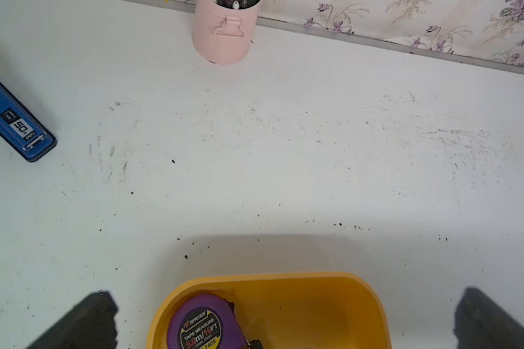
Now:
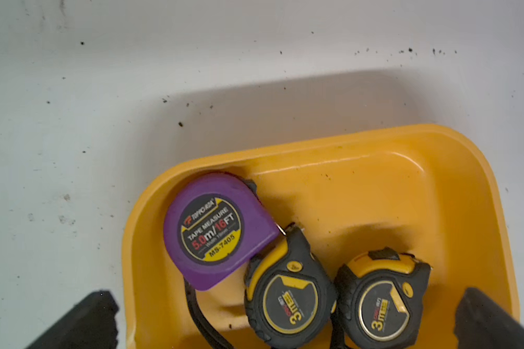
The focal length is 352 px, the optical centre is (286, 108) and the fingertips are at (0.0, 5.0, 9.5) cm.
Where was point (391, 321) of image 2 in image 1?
out of view
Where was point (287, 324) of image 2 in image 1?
out of view
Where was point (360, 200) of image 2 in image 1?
[302, 329]
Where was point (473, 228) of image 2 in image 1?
out of view
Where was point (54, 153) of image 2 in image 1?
[95, 267]
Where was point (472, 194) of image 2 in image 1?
[374, 331]
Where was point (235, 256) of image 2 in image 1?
out of view
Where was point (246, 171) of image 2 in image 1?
[229, 295]
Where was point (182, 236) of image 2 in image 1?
[180, 336]
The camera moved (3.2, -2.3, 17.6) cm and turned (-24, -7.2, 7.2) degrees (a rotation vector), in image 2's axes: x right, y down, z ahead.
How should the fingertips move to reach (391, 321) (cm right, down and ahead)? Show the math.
Match in image 1: out of view, so can't triangulate
Depth ≈ 24.7 cm
Right of the camera ≈ 7.4 cm
Down from the camera ≈ 14.1 cm
Offset = (right, down, depth) - fingertips = (7.4, 14.1, 24.7) - (0.0, 5.0, 9.5) = (7.4, 9.1, 15.2) cm
If I closed now, would that point be between the fingertips? no
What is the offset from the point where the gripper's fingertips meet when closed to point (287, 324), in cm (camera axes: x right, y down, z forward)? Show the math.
Match in image 1: out of view, so can't triangulate
Depth ≈ 23.8 cm
Right of the camera ≈ 0.1 cm
Down from the camera ≈ 13.7 cm
Offset = (right, down, depth) - fingertips = (0.1, 13.7, 23.8) - (0.0, 5.0, 9.5) = (0.1, 8.7, 14.3) cm
If I closed now, would that point be between the fingertips? no
